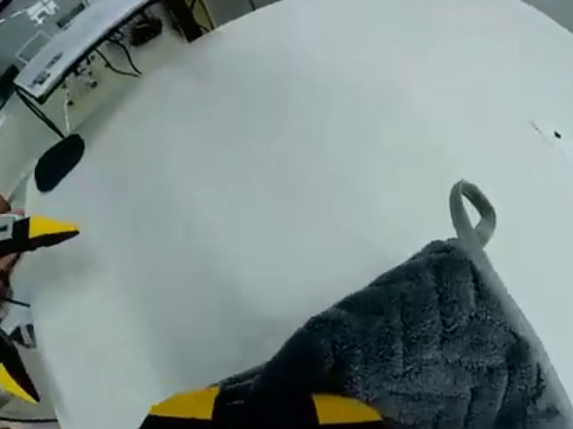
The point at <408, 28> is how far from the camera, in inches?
13.3 in
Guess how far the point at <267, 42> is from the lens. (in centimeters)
36.8 cm
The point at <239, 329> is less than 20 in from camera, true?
Yes
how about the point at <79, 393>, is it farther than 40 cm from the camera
No
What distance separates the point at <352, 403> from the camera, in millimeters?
86 mm
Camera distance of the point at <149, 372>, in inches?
7.4 in
